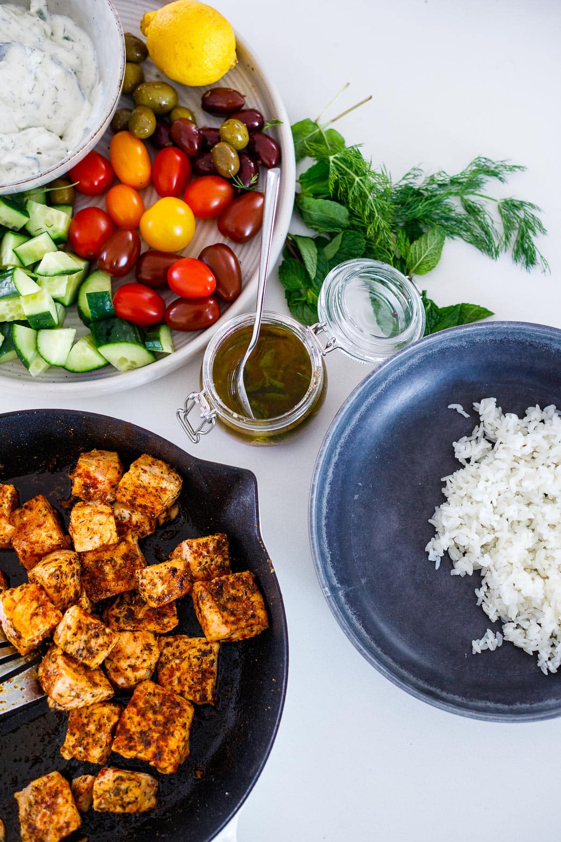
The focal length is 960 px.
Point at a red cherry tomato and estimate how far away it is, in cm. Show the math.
Pixel: (192, 313)
Edges: (166, 317), (219, 309)
Apparent size = √((219 - 166)² + (317 - 309)²) = 54 px
Real size ≈ 3.5 cm
Distance = focal length × real size / apparent size = 960 × 3.5 / 54 = 62.2 cm
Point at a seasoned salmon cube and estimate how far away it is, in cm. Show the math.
Pixel: (154, 728)
Edges: (150, 681), (160, 771)
Apparent size = √((160 - 150)² + (771 - 681)²) = 91 px
Real size ≈ 5.2 cm
Distance = focal length × real size / apparent size = 960 × 5.2 / 91 = 54.9 cm
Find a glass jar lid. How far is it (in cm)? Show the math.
Pixel: (370, 310)
Edges: (324, 280), (418, 338)
Apparent size = √((418 - 324)² + (338 - 280)²) = 110 px
Real size ≈ 7.1 cm
Distance = focal length × real size / apparent size = 960 × 7.1 / 110 = 62.0 cm
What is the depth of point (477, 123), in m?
0.681
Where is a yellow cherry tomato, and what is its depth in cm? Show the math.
Pixel: (130, 160)
Edges: (118, 131), (142, 187)
Apparent size = √((142 - 118)² + (187 - 131)²) = 61 px
Real size ≈ 4.0 cm
Distance = focal length × real size / apparent size = 960 × 4.0 / 61 = 63.0 cm
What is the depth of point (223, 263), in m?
0.621
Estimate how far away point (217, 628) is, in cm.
55.7
